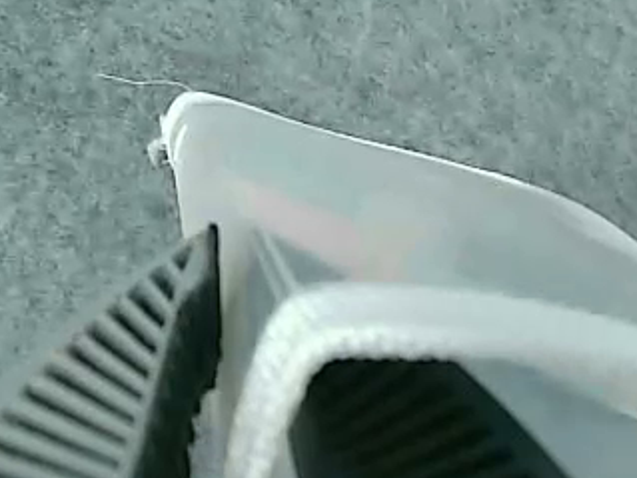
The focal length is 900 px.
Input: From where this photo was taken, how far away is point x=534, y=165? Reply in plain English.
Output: Point x=534, y=165 sits 33.1 centimeters from the camera.
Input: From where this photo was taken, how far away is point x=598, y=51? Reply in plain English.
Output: Point x=598, y=51 sits 34.3 centimeters from the camera.
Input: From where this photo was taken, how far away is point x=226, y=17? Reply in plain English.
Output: Point x=226, y=17 sits 31.2 centimeters from the camera.
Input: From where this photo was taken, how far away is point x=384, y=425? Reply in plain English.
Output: Point x=384, y=425 sits 9.9 centimeters from the camera.
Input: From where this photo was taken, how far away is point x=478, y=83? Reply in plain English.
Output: Point x=478, y=83 sits 33.1 centimeters from the camera.
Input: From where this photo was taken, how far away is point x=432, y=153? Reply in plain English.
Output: Point x=432, y=153 sits 32.3 centimeters from the camera.
